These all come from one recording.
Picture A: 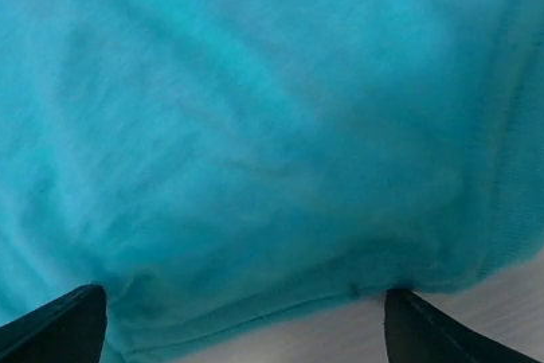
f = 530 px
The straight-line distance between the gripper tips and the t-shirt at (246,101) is 2.1 in.
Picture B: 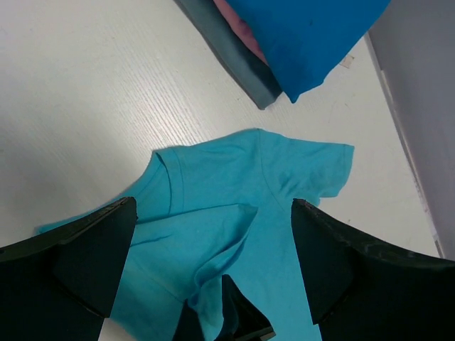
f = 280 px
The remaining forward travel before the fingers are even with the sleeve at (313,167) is 7.8 in.
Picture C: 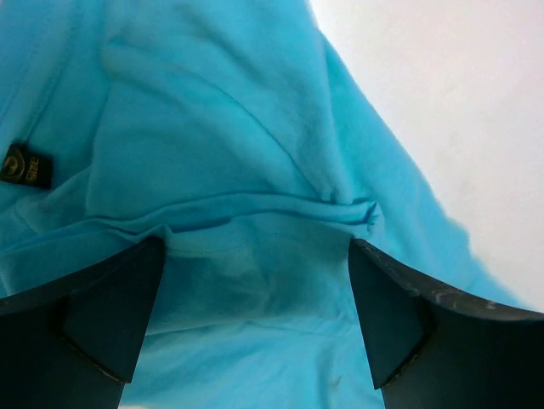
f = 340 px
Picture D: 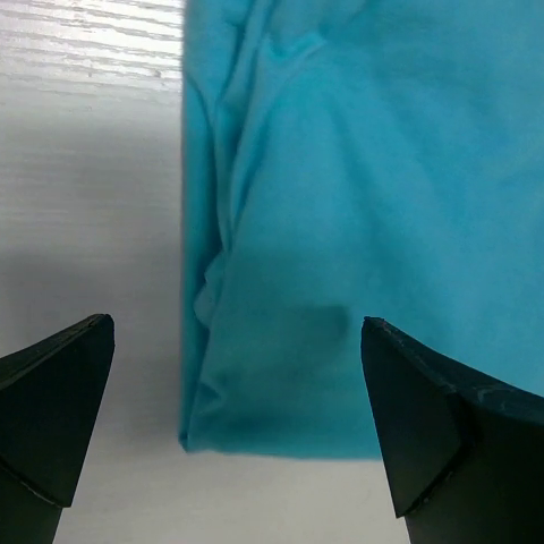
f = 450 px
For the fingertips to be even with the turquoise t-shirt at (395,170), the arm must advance 2.3 in.
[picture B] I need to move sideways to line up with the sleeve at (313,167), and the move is 5.7 in to the right.
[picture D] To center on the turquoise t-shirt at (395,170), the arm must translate right.
